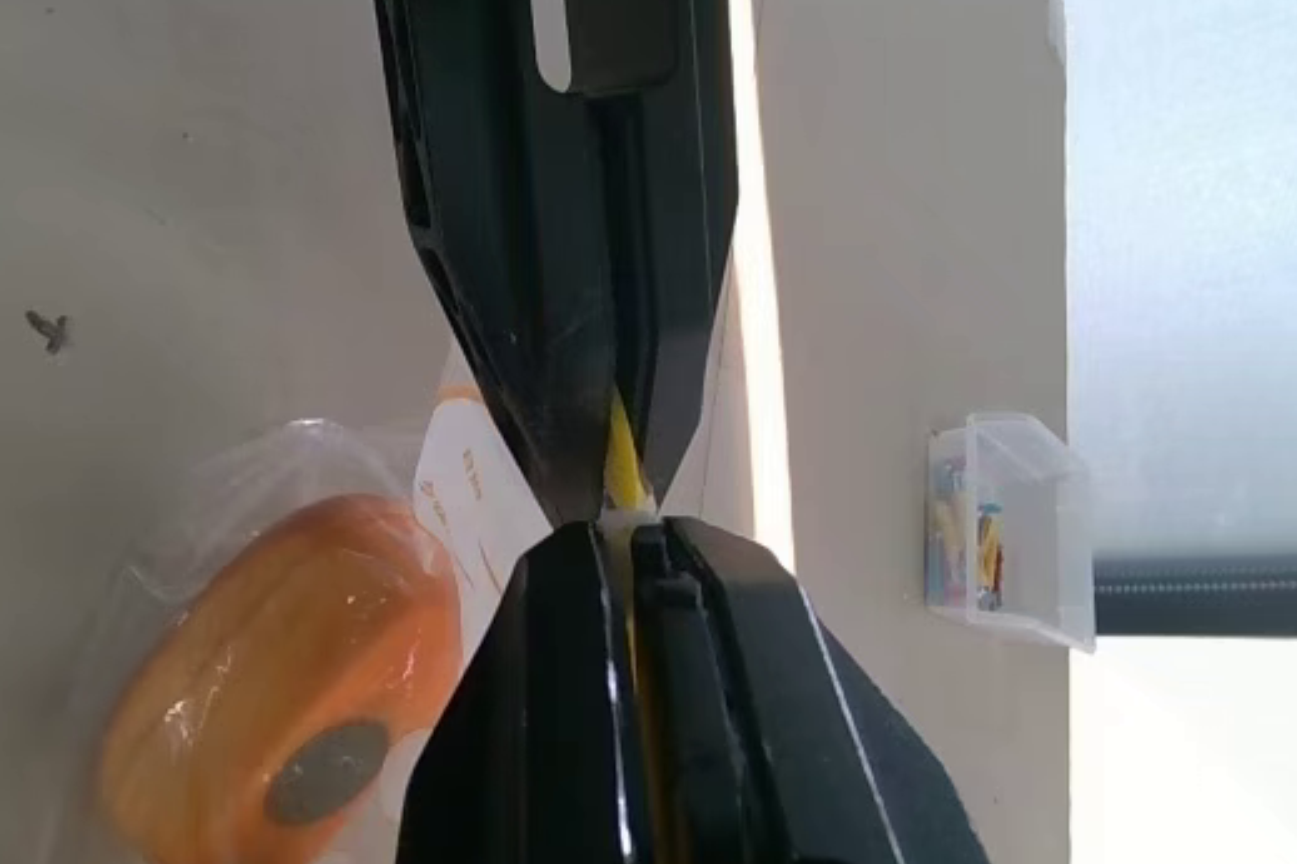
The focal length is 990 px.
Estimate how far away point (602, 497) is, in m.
0.114
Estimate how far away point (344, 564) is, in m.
0.155
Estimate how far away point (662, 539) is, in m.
0.085
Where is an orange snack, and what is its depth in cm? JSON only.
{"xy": [261, 720], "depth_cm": 14.9}
